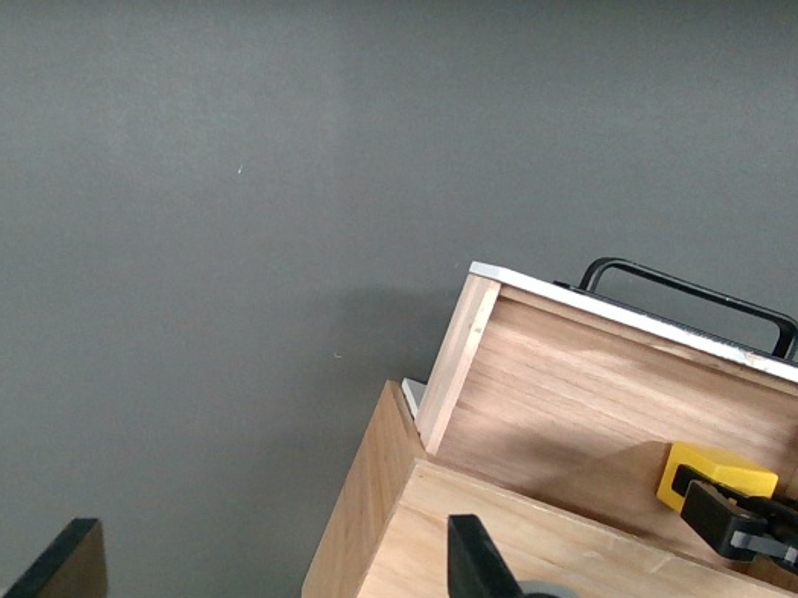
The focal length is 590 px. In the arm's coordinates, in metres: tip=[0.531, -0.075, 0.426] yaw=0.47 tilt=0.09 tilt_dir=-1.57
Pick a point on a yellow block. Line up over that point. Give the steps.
Yellow block: at (718, 463)
Going straight down, the gripper lands at: (323, 321)
Gap right in the image ≈ 0.289 m
Gap up in the image ≈ -0.081 m
Image right, in the arm's axes = (cos(yaw), sin(yaw)) = (cos(0.47), sin(0.47)) = (0.892, 0.453)
Image up, in the arm's axes = (-sin(yaw), cos(yaw)) = (-0.453, 0.892)
Move = gap right * image right + gap up * image up = 0.289 * (0.892, 0.453) + (-0.081) * (-0.453, 0.892) = (0.294, 0.059) m
Goal = tip + move = (0.531, -0.075) + (0.294, 0.059) = (0.825, -0.016) m
Length of the move = sqrt(0.294^2 + 0.059^2) = 0.300 m
Lined up to begin with (within 0.02 m)? 0.300 >= 0.02, so no
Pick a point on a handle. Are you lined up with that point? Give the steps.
Handle: at (651, 276)
Going straight down, the gripper lands at: (323, 321)
Gap right in the image ≈ 0.245 m
Gap up in the image ≈ 0.053 m
Image right, in the arm's axes = (cos(yaw), sin(yaw)) = (cos(0.47), sin(0.47)) = (0.892, 0.453)
Image up, in the arm's axes = (-sin(yaw), cos(yaw)) = (-0.453, 0.892)
Move = gap right * image right + gap up * image up = 0.245 * (0.892, 0.453) + 0.053 * (-0.453, 0.892) = (0.195, 0.158) m
Goal = tip + move = (0.531, -0.075) + (0.195, 0.158) = (0.726, 0.083) m
Length of the move = sqrt(0.195^2 + 0.158^2) = 0.251 m
Lined up (within 0.02 m)? 0.251 >= 0.02, so no
